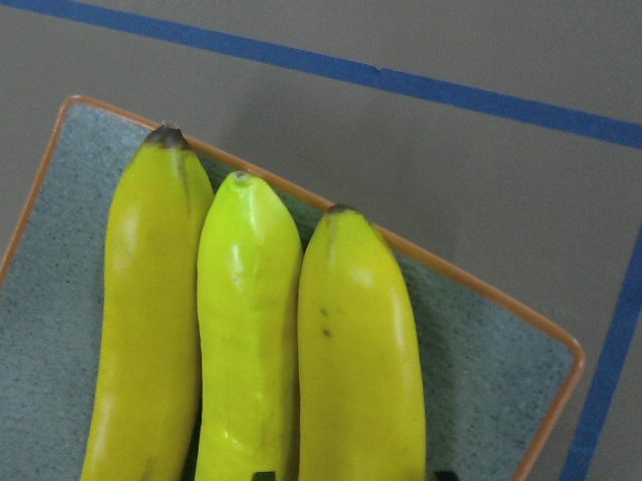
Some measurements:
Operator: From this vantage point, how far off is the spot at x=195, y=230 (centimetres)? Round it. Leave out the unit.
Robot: 16
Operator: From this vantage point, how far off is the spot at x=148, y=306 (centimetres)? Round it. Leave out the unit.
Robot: 16
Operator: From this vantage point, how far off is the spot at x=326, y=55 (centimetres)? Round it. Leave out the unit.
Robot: 22
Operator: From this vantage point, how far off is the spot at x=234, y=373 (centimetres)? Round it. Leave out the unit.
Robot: 15
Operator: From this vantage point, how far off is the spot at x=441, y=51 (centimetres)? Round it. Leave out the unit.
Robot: 21
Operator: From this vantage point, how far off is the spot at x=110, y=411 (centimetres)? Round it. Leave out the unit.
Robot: 17
